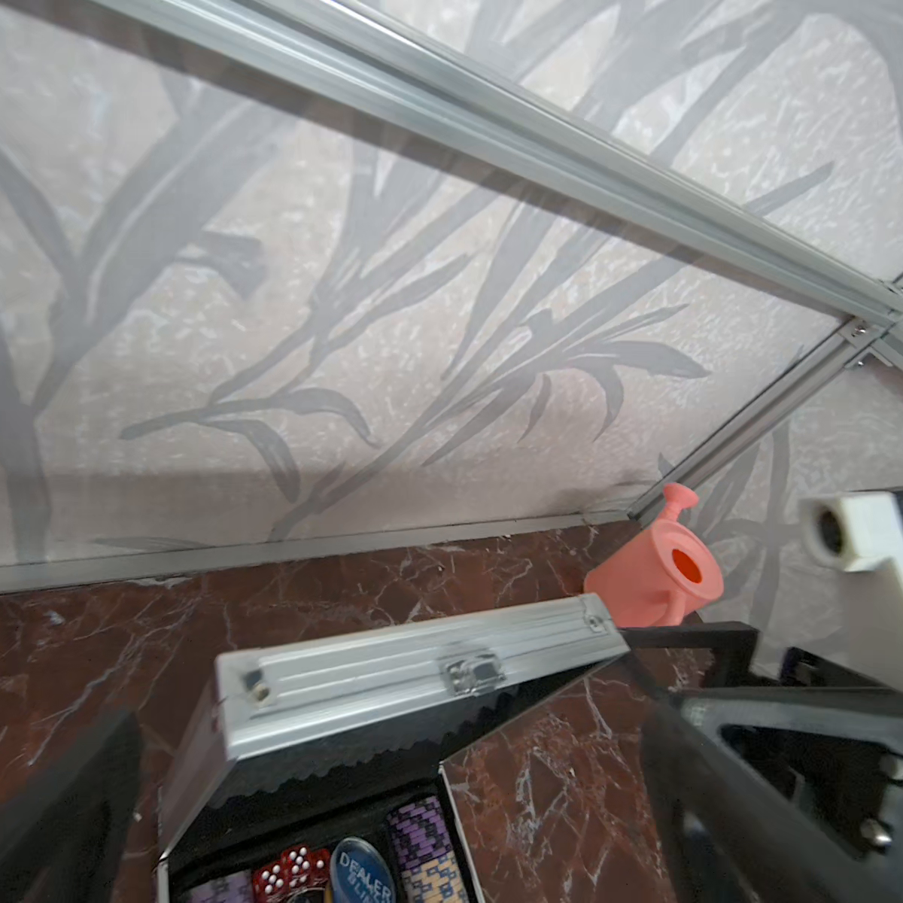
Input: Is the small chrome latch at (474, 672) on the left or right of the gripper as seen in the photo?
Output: Right, judging by the image.
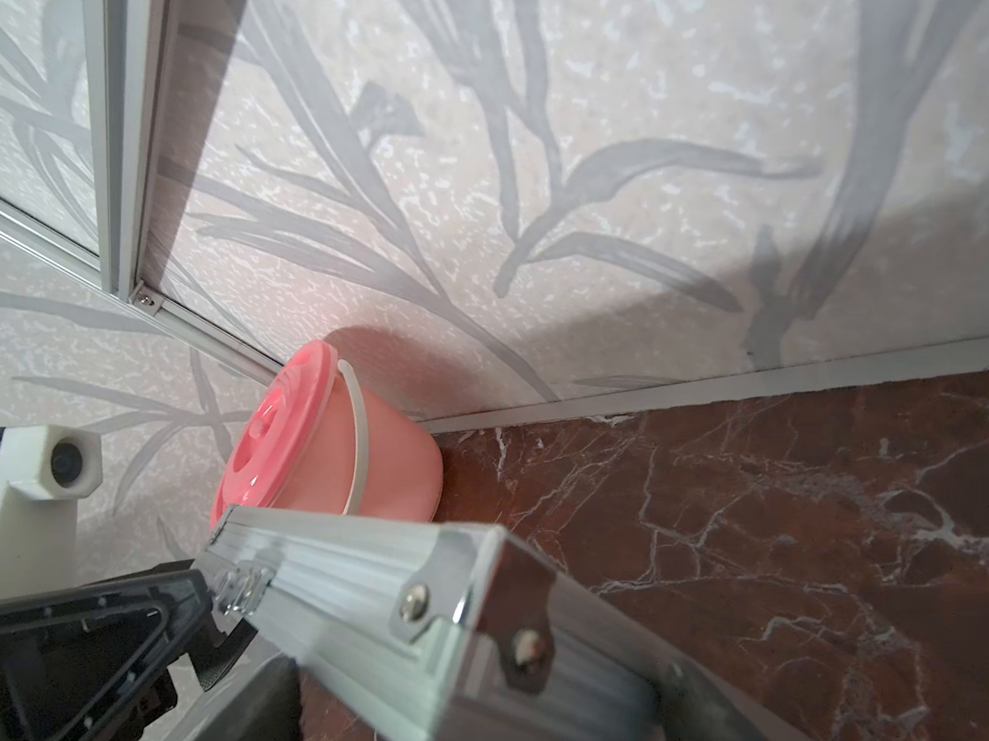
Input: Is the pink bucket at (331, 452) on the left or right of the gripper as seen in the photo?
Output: Left, judging by the image.
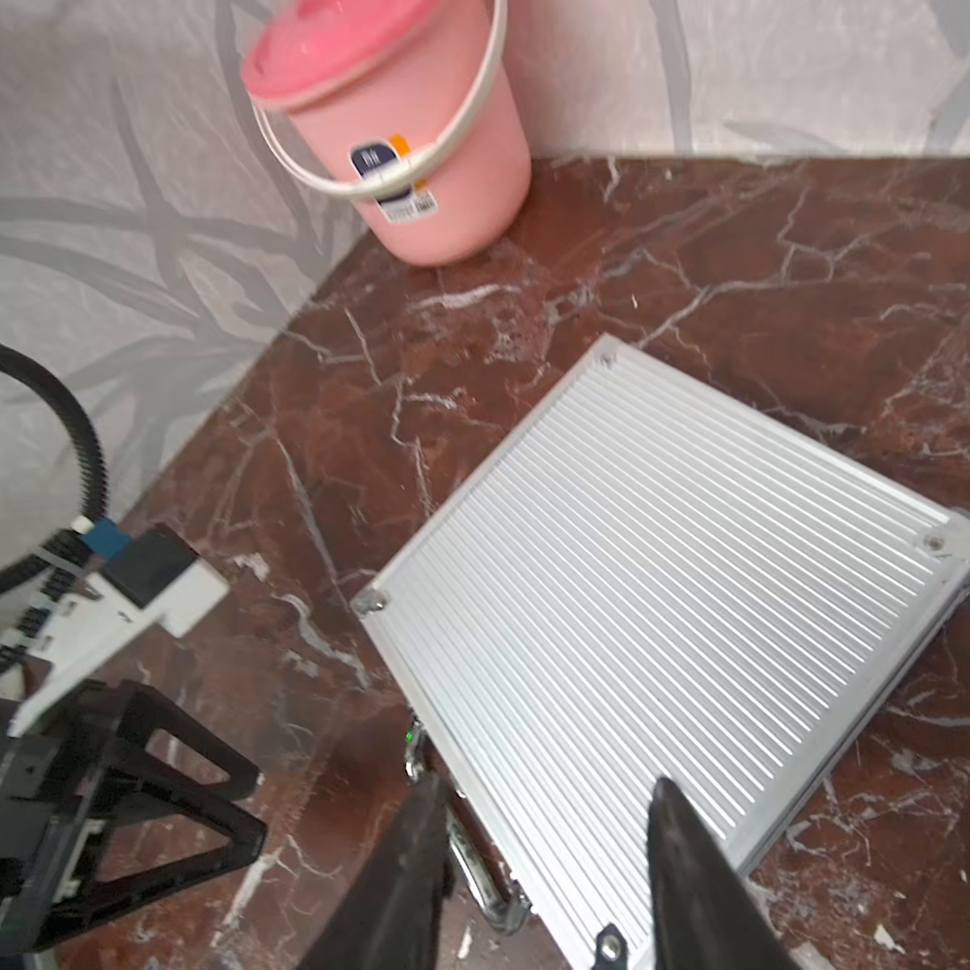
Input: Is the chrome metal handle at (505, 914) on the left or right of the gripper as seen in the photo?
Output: Left, judging by the image.
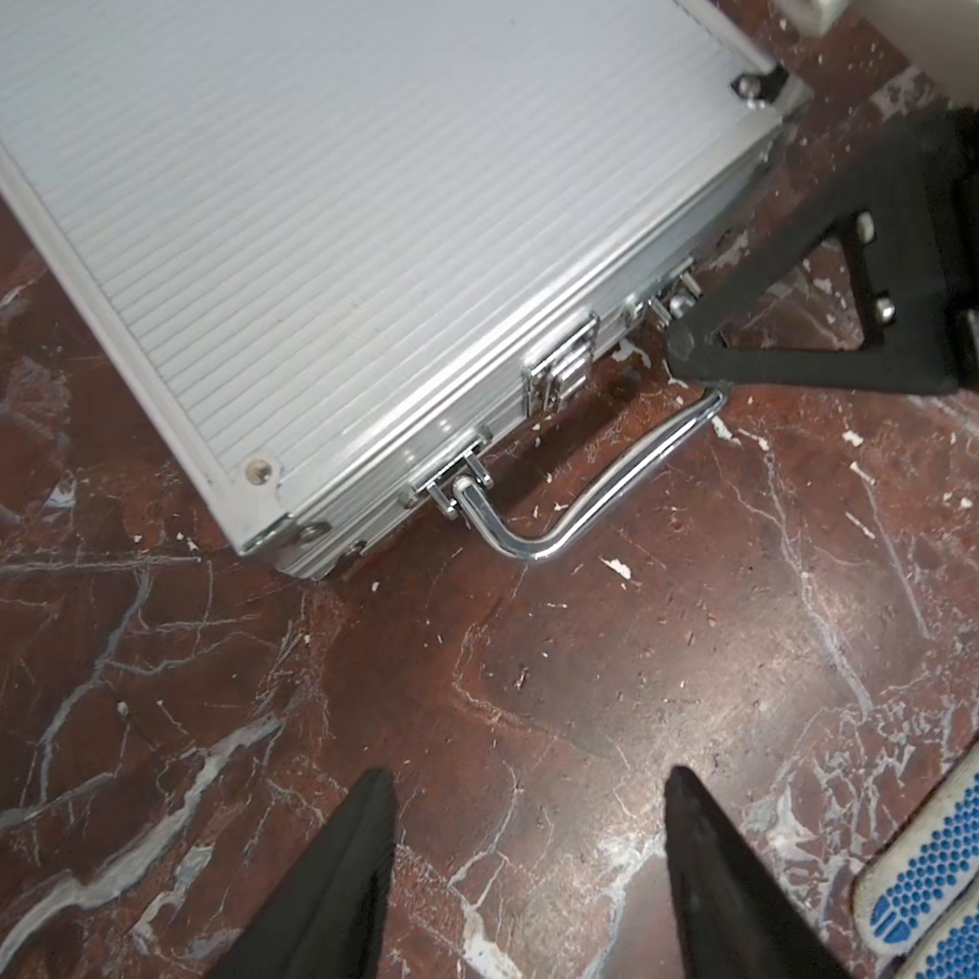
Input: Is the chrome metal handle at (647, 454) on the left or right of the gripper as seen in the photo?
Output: Right, judging by the image.
